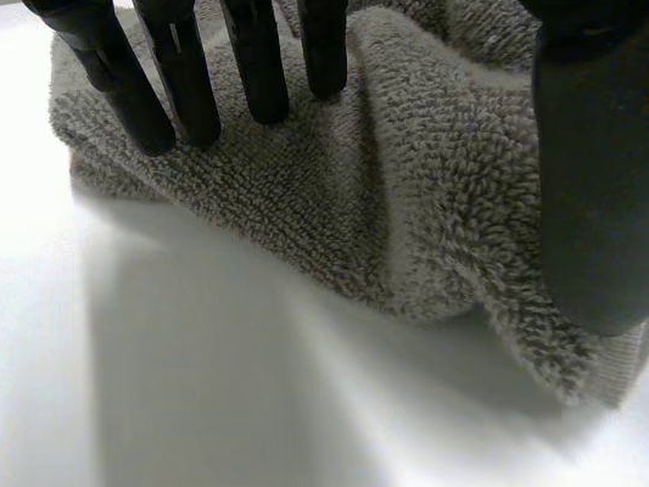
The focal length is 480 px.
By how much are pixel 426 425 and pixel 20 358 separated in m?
0.136

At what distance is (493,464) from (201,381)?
9.0 centimetres

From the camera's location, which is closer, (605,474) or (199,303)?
(605,474)

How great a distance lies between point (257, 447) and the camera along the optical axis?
0.138m

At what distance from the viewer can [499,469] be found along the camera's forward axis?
0.439ft

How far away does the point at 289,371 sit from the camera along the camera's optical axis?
15.3 cm

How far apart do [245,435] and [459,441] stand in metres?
0.063

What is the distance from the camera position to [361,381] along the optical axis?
0.151 meters

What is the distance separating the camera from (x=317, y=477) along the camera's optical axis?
0.436ft

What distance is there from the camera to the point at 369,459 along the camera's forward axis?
0.446ft

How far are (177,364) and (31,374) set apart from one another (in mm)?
49

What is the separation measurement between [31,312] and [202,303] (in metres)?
0.065

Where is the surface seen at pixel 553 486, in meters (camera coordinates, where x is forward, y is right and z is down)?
(0.131, 0.063, 0.067)

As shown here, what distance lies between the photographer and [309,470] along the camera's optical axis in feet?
0.440

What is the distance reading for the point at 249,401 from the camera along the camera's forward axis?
0.147m

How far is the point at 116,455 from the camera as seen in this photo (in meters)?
0.138

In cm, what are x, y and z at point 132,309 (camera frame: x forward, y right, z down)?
(17.0, -6.8, 2.4)

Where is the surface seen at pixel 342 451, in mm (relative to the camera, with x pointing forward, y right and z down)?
(137, 5, 60)
